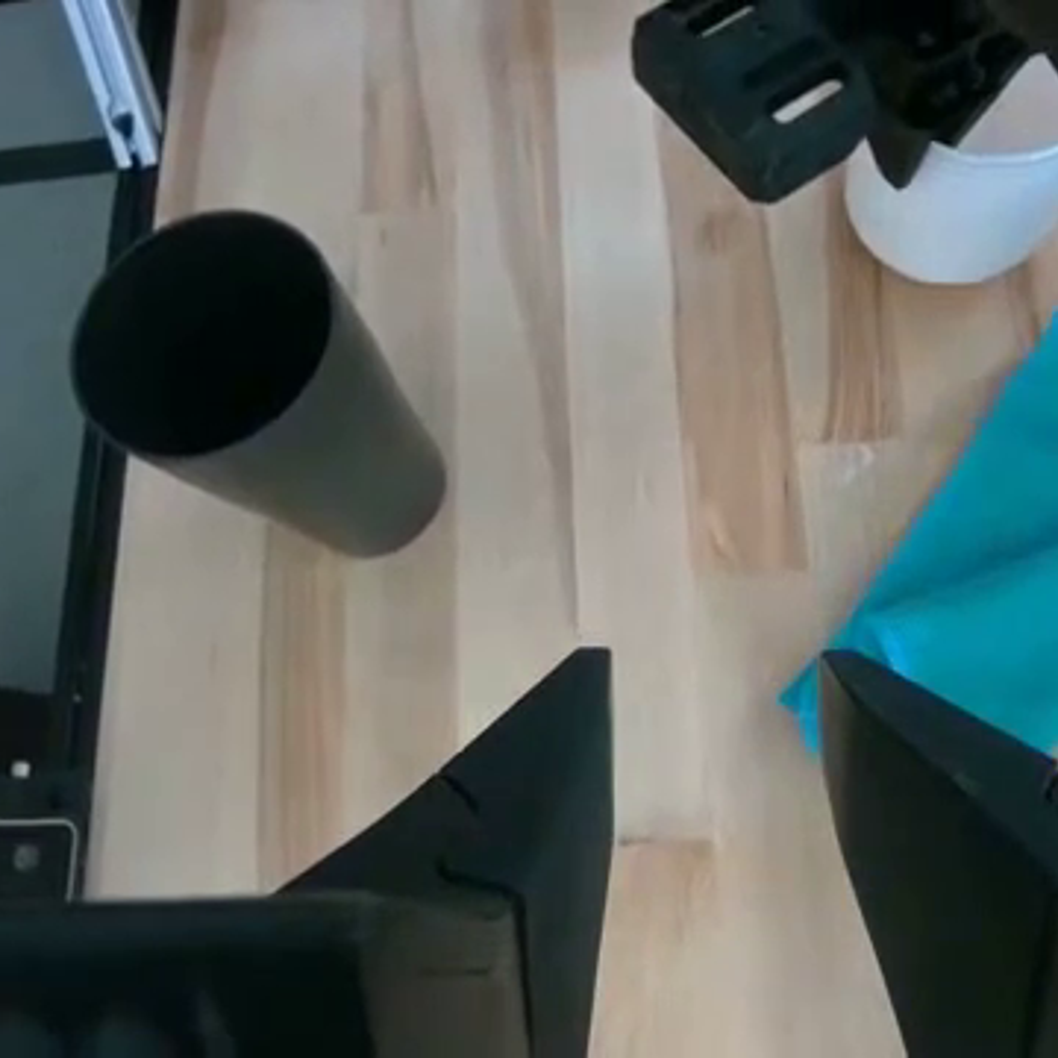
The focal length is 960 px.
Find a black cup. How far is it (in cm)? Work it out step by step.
Location: (230, 377)
Edge pixels: (97, 283), (438, 453)
Apparent size = √((438 − 97)² + (453 − 283)²) = 381 px
Actual size ≈ 12.4 cm
Distance from the camera = focal length × actual size / apparent size = 960 × 12.4 / 381 = 31.2 cm
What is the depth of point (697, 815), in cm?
33.7
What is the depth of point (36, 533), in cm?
122.8
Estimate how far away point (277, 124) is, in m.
0.444
